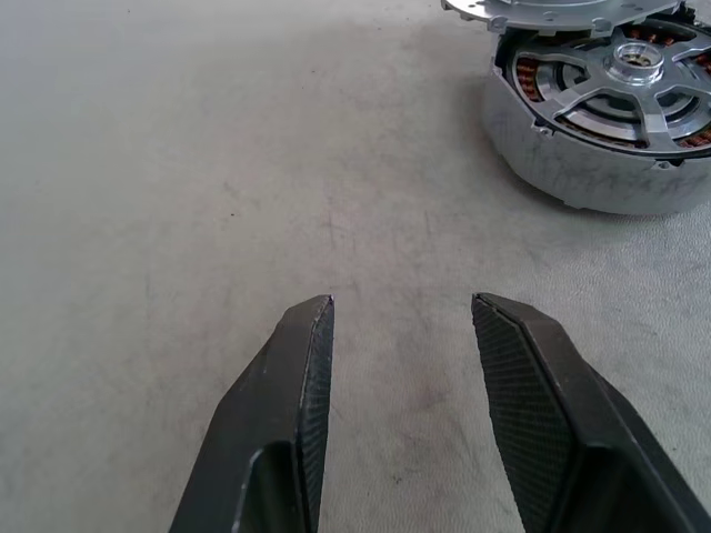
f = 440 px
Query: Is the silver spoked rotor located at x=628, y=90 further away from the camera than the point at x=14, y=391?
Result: yes
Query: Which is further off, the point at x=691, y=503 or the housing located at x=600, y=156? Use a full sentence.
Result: Comparing how far the point at x=691, y=503 and the housing located at x=600, y=156 are from the camera, the farther is the housing located at x=600, y=156.
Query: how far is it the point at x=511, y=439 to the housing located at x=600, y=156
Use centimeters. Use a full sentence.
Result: The straight-line distance between the point at x=511, y=439 and the housing located at x=600, y=156 is 9.0cm.
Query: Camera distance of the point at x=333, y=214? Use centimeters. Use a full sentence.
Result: The point at x=333, y=214 has a depth from the camera of 15.1cm.
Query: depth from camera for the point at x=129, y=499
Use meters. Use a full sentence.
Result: In this image, the depth of the point at x=129, y=499 is roughly 0.099m.
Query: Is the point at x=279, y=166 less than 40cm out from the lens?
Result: yes
